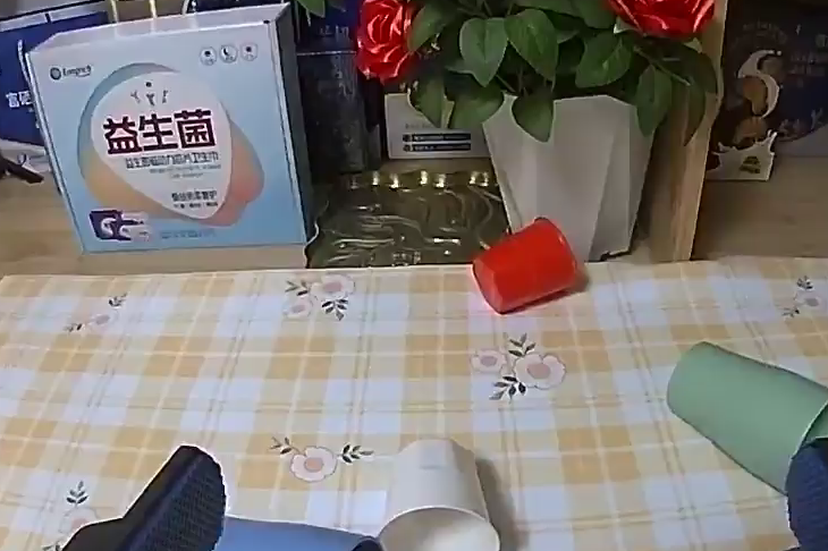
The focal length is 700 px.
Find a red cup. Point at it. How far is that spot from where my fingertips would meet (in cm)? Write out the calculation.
Where the fingertips would meet: pixel (501, 428), depth ≈ 13.1 cm
Red cup: pixel (529, 268), depth ≈ 54.9 cm
Forward = object depth - fingertip depth = 54.9 - 13.1 = 41.8 cm
Right of the fingertips ≈ 2.1 cm
Down from the fingertips ≈ -1.8 cm
Total distance = sqrt(forward^2 + right^2 + down^2) = sqrt(41.8^2 + 2.1^2 + (-1.8)^2) = 41.9 cm
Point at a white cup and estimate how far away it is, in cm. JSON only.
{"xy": [440, 534], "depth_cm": 35.0}
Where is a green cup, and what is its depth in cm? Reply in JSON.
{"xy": [749, 406], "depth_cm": 40.0}
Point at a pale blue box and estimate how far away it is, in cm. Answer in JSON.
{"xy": [169, 125], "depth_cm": 60.9}
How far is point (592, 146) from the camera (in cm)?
56.4
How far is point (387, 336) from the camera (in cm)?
53.7
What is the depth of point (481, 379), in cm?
49.8
